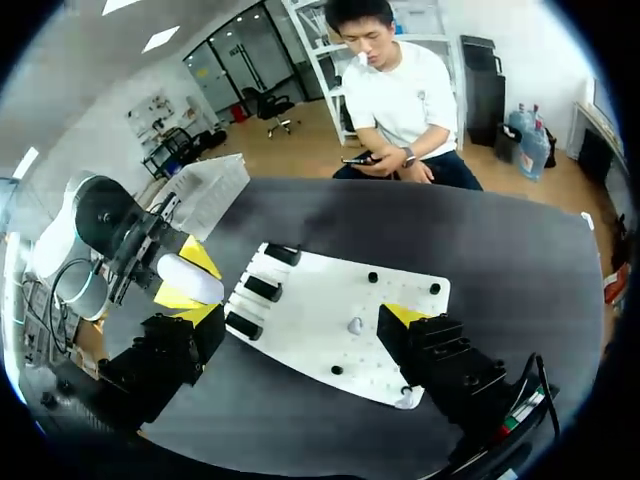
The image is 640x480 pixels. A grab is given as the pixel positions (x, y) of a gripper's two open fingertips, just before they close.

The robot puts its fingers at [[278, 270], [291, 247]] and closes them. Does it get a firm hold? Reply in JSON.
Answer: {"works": true}

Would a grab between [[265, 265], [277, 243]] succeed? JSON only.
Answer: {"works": true}

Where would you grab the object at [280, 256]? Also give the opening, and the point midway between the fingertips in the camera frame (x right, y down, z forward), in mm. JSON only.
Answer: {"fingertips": [[279, 270], [291, 247]], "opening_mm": 42, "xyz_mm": [-34, 38, 318]}

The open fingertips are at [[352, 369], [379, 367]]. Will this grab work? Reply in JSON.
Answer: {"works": false, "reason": "misses"}

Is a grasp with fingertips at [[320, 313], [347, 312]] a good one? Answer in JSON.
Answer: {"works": false, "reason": "misses"}

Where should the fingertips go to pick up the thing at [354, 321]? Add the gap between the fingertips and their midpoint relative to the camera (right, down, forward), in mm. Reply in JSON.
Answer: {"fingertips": [[342, 331], [371, 329]], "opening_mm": 33, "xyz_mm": [54, 108, 214]}

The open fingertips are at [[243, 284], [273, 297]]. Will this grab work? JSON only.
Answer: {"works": false, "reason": "finger_hits_object"}

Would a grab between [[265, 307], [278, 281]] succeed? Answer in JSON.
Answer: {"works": true}

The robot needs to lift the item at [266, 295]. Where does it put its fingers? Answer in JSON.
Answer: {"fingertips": [[261, 305], [274, 280]]}

